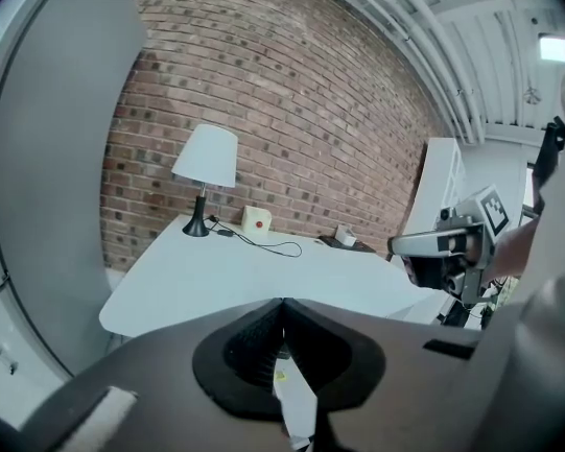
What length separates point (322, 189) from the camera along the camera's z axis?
88.8cm

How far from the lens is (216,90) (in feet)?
1.75

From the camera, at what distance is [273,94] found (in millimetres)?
619

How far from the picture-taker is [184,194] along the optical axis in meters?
0.64

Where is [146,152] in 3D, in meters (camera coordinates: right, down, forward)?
(-0.585, -0.314, 0.516)

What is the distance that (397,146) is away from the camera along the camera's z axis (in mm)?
1016

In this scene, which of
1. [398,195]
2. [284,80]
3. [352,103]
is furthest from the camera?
[398,195]

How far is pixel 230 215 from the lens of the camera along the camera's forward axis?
2.453 feet

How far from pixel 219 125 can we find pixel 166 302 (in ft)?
2.26

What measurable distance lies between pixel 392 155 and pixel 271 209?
41.10 inches

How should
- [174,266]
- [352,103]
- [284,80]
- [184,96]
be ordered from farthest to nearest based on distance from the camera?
[352,103] → [284,80] → [184,96] → [174,266]

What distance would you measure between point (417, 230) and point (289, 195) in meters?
1.24

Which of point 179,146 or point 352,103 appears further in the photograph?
point 352,103

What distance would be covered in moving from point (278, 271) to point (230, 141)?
0.43m

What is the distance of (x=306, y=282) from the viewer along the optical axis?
45.9cm

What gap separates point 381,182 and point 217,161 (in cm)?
114.6

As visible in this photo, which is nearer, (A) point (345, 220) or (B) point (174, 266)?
(B) point (174, 266)

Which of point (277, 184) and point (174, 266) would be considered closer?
point (174, 266)

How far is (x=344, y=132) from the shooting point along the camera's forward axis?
81.5 centimetres

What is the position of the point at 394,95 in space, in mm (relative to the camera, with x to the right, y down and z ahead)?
(871, -1011, 855)

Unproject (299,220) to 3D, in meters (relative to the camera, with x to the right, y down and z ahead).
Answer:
(0.096, -0.030, 0.900)

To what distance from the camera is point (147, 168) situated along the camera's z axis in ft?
1.77

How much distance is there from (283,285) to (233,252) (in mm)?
200
